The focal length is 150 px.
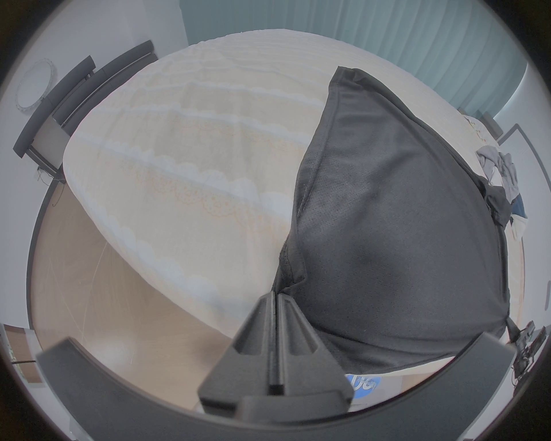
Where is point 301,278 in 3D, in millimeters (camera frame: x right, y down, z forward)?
(18, 38, 95)

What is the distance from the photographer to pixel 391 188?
0.12 metres

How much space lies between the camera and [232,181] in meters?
0.11

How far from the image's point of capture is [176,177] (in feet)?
0.38

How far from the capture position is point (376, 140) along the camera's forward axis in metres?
0.14

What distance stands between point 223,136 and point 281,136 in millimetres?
57

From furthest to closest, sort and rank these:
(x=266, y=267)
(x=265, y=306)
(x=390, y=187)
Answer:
(x=390, y=187), (x=266, y=267), (x=265, y=306)

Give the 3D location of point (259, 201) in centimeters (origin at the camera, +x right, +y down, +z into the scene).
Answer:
(-1.1, -1.4, 11.0)

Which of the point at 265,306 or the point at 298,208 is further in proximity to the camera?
the point at 298,208

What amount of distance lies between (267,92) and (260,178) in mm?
146

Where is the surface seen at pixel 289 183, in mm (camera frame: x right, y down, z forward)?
(12, -29, 116)

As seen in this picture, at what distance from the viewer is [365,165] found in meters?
0.12

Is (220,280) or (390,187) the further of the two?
(390,187)

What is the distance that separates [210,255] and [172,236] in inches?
1.39

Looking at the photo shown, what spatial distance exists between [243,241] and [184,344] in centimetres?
58.9

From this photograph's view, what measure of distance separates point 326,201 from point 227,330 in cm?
12.2

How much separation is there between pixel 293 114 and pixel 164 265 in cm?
19.4

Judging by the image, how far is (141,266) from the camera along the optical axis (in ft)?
0.32

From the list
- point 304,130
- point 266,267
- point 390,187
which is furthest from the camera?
point 304,130

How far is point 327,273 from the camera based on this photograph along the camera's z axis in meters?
0.10

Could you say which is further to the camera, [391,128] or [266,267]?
[391,128]

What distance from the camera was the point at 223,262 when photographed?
96 millimetres

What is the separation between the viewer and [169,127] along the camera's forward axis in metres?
0.13
